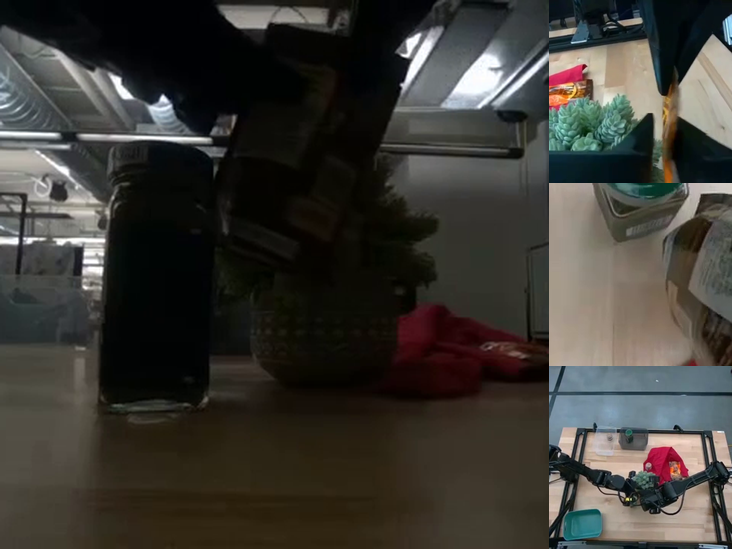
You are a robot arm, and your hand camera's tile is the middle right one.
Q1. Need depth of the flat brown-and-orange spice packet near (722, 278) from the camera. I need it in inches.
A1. Estimated at 5.1 inches.

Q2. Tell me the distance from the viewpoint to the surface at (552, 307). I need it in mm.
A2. Estimated at 253 millimeters.

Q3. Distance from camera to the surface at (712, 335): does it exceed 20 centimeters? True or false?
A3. False

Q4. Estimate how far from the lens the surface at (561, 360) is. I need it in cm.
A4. Approximately 25.0 centimeters.

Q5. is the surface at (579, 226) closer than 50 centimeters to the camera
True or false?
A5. True

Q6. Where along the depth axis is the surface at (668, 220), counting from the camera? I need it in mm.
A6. Approximately 226 millimeters.

